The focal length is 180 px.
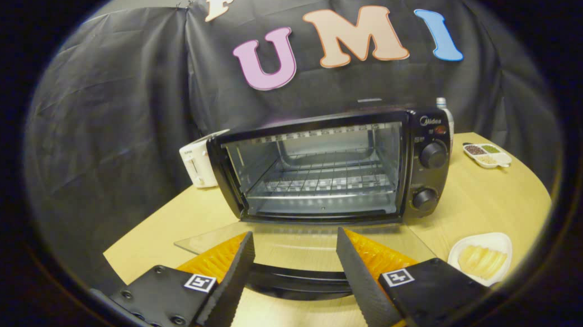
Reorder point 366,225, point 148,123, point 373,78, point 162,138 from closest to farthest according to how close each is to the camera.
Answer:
point 366,225 → point 373,78 → point 148,123 → point 162,138

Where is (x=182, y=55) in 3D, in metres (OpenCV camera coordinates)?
(-0.602, -0.674, 0.688)

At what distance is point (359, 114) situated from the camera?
0.19 metres

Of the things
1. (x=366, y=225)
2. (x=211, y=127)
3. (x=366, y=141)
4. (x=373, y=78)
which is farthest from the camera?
(x=211, y=127)

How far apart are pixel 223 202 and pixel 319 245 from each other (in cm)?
29.2

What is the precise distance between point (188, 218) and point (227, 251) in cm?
37.5

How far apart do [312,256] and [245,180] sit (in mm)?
183

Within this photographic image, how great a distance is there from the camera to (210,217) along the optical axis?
0.39 meters

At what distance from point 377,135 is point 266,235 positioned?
0.33m

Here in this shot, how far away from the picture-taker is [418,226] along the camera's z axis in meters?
0.23

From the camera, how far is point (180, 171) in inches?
30.33

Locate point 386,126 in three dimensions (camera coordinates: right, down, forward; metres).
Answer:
(0.111, -0.050, 0.190)

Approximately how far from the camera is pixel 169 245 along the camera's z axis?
29.7cm

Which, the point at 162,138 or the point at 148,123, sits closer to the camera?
the point at 148,123

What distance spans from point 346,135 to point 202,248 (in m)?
0.44

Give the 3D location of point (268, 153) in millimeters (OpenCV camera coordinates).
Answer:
(-53, -27, 407)

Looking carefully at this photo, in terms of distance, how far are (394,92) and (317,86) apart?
0.30 m

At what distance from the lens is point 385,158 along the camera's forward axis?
1.011 feet

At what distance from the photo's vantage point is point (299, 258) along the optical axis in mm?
240

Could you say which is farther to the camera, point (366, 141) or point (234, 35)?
point (234, 35)

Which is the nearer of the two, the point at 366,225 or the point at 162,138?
the point at 366,225

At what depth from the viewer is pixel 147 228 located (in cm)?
36.3

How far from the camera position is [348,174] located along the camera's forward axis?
0.38 meters
